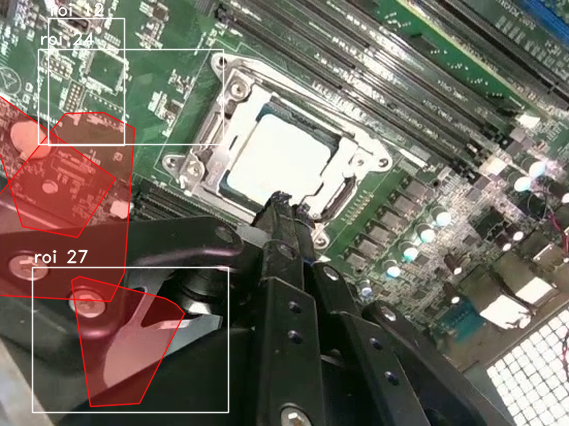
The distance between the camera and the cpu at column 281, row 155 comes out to 20 cm.
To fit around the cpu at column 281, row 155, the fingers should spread 4 cm.
